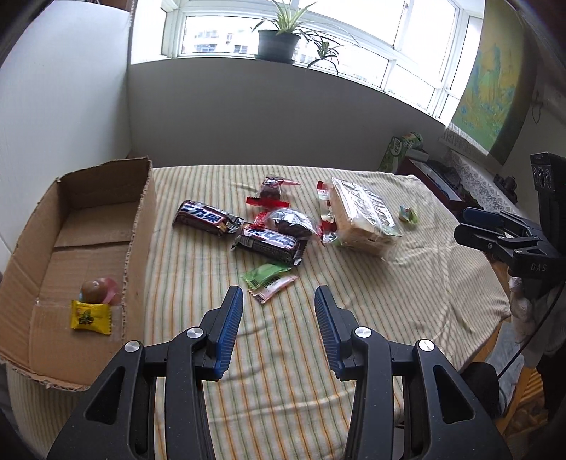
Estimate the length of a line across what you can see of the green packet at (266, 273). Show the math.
Physical size ≈ 4.3 cm
Edges: (247, 283), (283, 265)
Apparent size = √((283 - 247)² + (283 - 265)²) = 40 px
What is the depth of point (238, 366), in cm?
15.2
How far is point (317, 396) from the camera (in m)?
0.142
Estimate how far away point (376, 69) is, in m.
1.249
